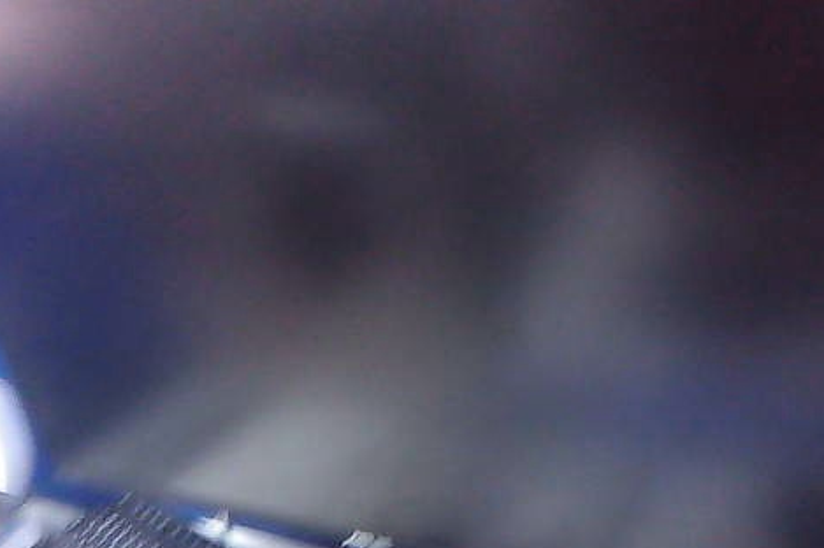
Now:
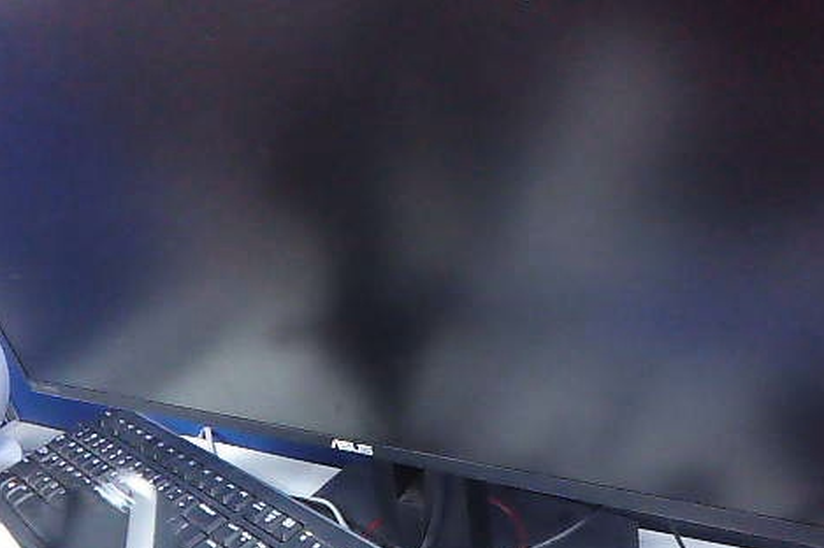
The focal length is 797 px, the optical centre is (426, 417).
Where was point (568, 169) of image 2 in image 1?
[573, 292]
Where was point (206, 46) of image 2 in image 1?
[250, 174]
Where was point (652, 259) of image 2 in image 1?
[651, 374]
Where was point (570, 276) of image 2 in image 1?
[575, 386]
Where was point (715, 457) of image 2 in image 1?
out of view
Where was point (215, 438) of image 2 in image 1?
[232, 521]
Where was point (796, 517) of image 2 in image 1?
out of view
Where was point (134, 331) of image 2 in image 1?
[163, 421]
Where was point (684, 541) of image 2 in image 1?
out of view
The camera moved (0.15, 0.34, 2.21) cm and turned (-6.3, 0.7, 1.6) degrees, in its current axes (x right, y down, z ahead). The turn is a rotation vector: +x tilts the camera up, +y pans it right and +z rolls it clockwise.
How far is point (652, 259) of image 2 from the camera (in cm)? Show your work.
Match in image 1: (651, 374)
Lens distortion: small
With the camera's turn undone = (651, 374) rotated by (6.3, -0.7, -1.6) degrees = (641, 279)
Disparity in y = 279 - 259 = 20 px
Pixels from centre = 279 - 417 = -138 px
Depth = (focal length × move down - pixels from centre × move ahead) / disparity = (797 × 0.34 - (-138) × 2.21) / 20 = (270.98 - (-304.98)) / 20 = 575.96 / 20 = 28.8 cm
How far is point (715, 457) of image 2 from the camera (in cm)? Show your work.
Match in image 1: out of view, so can't triangulate
Estimated depth ≈ 33.8 cm
